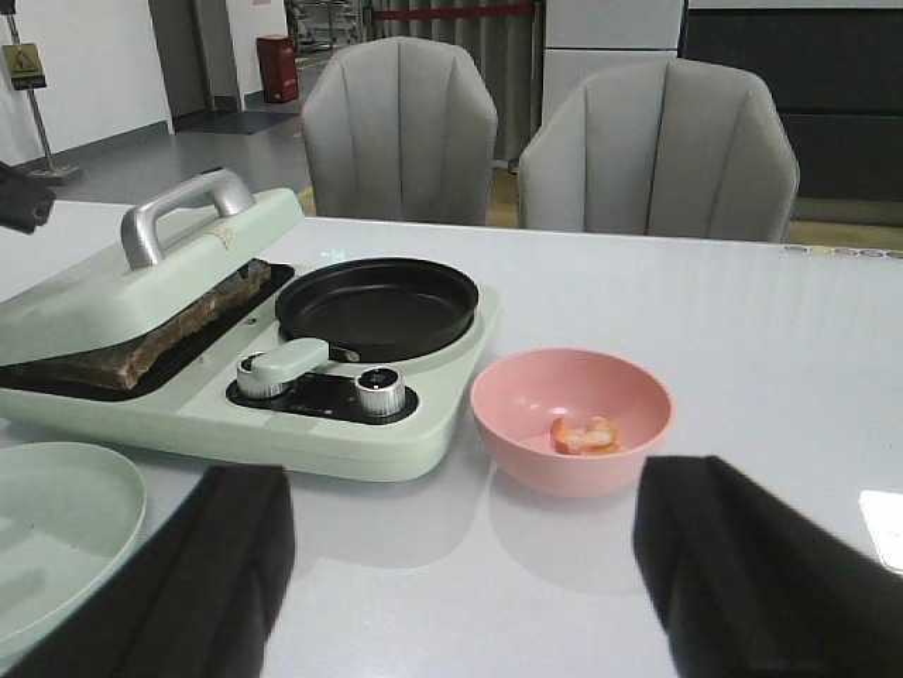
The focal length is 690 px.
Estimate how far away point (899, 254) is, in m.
0.82
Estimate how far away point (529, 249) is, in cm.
86.9
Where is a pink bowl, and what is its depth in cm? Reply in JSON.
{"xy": [528, 389], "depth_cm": 50.9}
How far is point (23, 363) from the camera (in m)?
0.49
